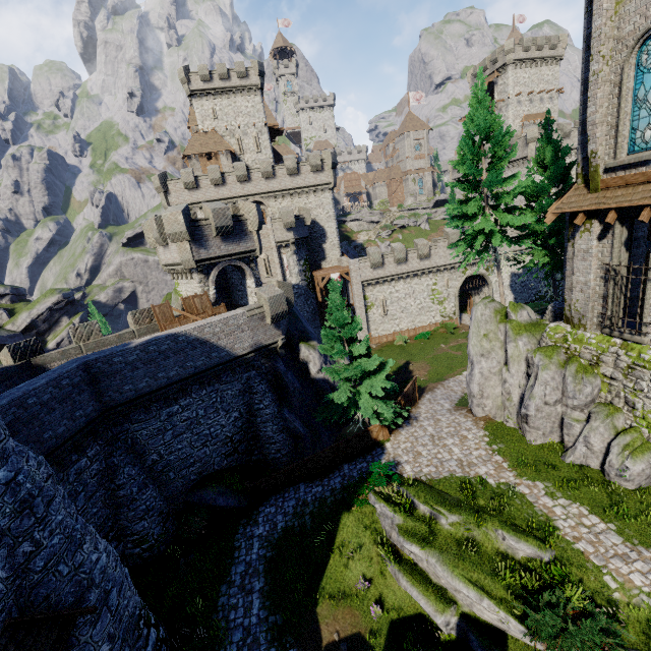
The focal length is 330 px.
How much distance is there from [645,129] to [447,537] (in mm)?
16829

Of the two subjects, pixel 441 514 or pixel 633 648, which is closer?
pixel 633 648

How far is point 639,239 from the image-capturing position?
51.6 ft

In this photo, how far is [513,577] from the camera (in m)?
11.1

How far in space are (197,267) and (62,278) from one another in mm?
77601

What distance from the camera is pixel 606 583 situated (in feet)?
33.8

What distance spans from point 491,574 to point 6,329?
257 feet

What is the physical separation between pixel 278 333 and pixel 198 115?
140 feet

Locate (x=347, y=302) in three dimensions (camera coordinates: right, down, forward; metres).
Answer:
(2.92, -3.05, 43.41)

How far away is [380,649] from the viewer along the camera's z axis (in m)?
11.5

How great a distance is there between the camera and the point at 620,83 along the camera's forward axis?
40.5 ft

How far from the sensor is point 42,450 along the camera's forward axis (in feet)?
40.5

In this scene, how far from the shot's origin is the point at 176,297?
137 feet

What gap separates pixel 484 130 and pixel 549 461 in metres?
17.6

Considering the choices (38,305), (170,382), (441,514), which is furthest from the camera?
(38,305)

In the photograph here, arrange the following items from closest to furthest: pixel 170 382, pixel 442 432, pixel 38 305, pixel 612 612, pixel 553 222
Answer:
1. pixel 612 612
2. pixel 170 382
3. pixel 442 432
4. pixel 553 222
5. pixel 38 305

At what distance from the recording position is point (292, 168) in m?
39.2

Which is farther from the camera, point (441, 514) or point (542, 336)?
point (542, 336)

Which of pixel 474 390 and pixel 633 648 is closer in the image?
pixel 633 648

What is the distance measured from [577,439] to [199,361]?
1919 centimetres

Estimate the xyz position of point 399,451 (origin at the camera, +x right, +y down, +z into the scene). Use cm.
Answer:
(422, 719, 1864)

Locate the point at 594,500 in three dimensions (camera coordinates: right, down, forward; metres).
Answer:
(10.62, 6.93, 12.85)

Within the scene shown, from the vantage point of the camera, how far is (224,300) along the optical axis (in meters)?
27.9
